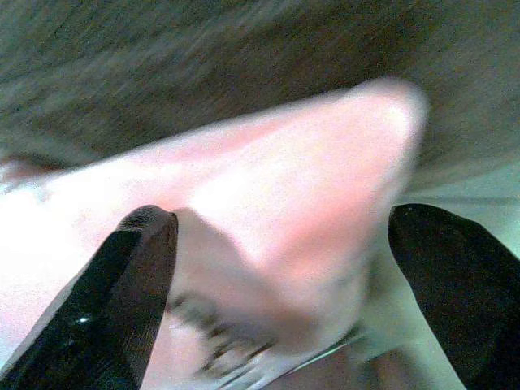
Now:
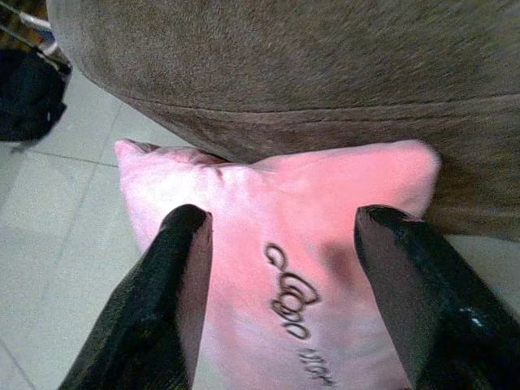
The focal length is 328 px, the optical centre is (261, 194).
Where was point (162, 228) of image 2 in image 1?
on the gripper
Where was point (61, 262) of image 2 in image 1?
out of view
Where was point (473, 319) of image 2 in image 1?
on the gripper
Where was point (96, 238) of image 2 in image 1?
out of view
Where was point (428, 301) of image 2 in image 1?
on the gripper
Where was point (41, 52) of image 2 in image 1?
out of view
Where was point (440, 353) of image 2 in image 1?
on the gripper
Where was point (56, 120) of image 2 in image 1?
out of view
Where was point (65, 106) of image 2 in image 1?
out of view
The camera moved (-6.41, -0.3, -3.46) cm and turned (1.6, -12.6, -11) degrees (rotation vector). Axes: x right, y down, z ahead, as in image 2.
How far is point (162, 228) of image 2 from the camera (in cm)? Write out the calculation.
In image 1: it moves with the camera, so can't triangulate
Depth ≈ 8.4 cm
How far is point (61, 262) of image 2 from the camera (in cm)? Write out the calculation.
In image 1: out of view, so can't triangulate
Depth ≈ 86.6 cm
